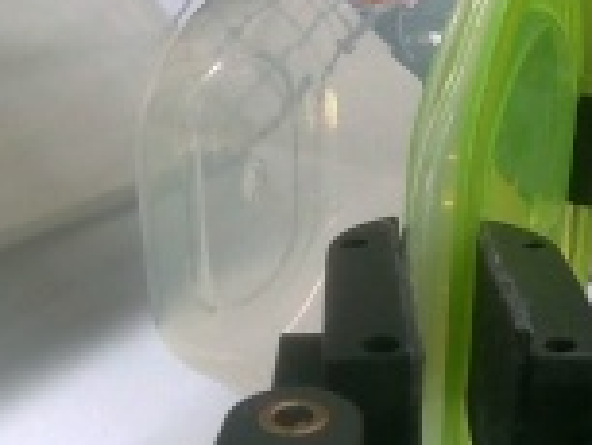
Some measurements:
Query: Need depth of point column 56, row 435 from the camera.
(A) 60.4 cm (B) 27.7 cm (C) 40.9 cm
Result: (B)
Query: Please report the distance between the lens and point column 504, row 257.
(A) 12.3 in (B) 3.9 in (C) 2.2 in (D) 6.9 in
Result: (B)
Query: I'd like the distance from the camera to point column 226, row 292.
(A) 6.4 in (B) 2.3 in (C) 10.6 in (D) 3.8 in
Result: (A)
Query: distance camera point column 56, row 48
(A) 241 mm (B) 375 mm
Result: (B)
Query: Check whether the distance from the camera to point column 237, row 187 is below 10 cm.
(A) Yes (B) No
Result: (B)
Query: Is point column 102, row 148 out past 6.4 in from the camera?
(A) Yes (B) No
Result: (A)
